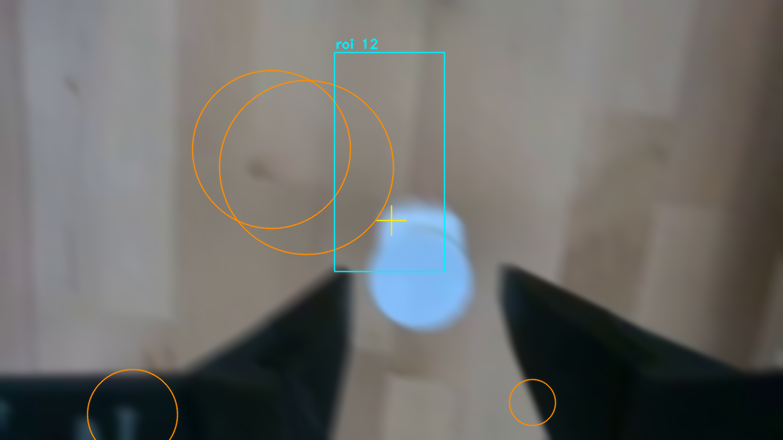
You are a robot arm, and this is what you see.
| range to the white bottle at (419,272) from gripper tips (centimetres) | 4 |
